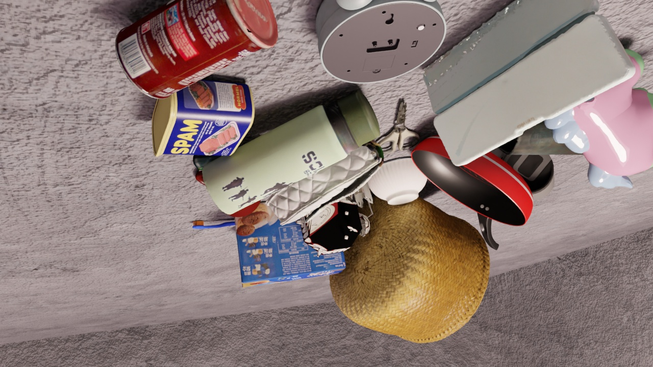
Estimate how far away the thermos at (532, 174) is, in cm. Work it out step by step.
Edge pixels: (503, 159), (551, 159)
Actual size parallel to the image plane ≈ 9.0 cm
Size in pixels = 551 − 503 = 48 px
Focal length ≈ 470 px
Depth = focal length × actual size / size in pixels = 470 × 9.0 / 48 = 88.1 cm
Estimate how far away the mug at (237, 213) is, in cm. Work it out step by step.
Edge pixels: (195, 175), (257, 207)
Actual size parallel to the image plane ≈ 11.0 cm
Size in pixels = √((257 − 195)² + (207 − 175)²) = 70 px
Depth = focal length × actual size / size in pixels = 470 × 11.0 / 70 = 73.9 cm
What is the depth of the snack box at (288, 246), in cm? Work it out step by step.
Edge pixels: (238, 254), (343, 254)
Actual size parallel to the image plane ≈ 21.2 cm
Size in pixels = 343 − 238 = 105 px
Depth = focal length × actual size / size in pixels = 470 × 21.2 / 105 = 94.9 cm
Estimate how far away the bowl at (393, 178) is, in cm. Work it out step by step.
Edge pixels: (411, 158), (378, 198)
Actual size parallel to the image plane ≈ 9.8 cm
Size in pixels = √((411 − 378)² + (198 − 158)²) = 52 px
Depth = focal length × actual size / size in pixels = 470 × 9.8 / 52 = 88.6 cm
